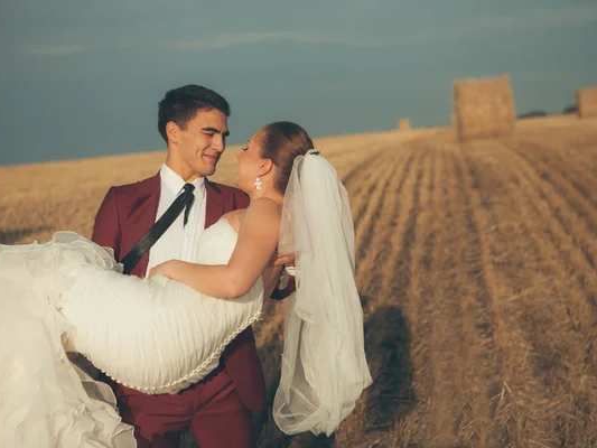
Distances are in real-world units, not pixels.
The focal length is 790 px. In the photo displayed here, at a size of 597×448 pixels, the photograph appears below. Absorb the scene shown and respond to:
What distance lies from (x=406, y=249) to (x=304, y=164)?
293 inches

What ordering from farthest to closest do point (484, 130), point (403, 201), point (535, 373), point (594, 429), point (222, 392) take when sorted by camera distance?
1. point (484, 130)
2. point (403, 201)
3. point (535, 373)
4. point (594, 429)
5. point (222, 392)

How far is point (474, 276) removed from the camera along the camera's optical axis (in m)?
8.96

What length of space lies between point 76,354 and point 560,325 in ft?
16.6

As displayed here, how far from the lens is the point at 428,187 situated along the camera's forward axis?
15.8 meters

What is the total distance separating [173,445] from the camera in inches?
134

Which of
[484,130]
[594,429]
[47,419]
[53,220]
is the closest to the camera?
[47,419]

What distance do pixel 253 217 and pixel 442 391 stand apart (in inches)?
133

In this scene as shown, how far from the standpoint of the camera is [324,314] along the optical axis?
3.36 meters

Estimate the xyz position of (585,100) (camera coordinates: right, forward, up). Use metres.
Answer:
(13.69, 37.78, 5.91)

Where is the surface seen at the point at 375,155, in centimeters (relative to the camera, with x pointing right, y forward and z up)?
(250, 2571, 223)

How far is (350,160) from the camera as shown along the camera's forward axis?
22878 mm

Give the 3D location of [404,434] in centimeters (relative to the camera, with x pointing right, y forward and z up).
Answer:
(70, 523, -139)

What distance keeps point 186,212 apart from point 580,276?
19.7 feet

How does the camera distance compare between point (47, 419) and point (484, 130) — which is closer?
point (47, 419)

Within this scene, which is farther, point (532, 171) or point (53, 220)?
point (532, 171)

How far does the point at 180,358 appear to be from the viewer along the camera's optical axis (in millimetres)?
2938

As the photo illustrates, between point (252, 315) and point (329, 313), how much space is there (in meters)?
0.36

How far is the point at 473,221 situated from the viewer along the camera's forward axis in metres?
12.1

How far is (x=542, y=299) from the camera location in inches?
308

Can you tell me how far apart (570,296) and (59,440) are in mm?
5983

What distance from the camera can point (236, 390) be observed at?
3.40m

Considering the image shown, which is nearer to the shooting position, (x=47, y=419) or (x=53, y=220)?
(x=47, y=419)
